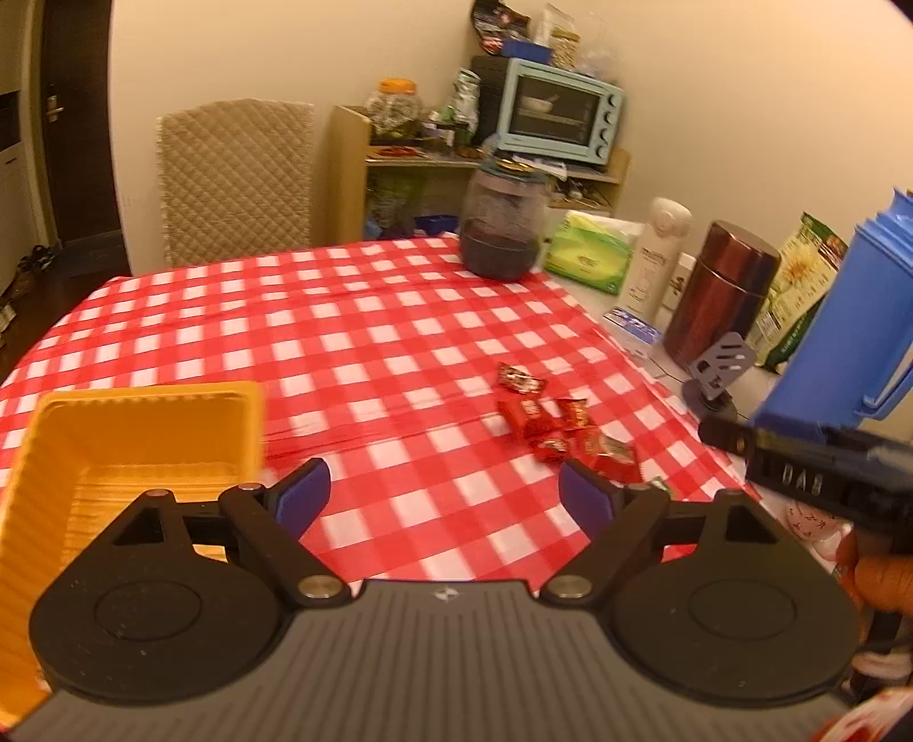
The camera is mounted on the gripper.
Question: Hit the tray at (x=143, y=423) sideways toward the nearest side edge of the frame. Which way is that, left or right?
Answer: left

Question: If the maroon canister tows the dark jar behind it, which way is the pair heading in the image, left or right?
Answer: right

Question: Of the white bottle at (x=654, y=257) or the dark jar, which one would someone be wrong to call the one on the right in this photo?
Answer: the dark jar

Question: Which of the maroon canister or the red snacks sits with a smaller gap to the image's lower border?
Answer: the red snacks

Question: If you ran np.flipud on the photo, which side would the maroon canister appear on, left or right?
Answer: right

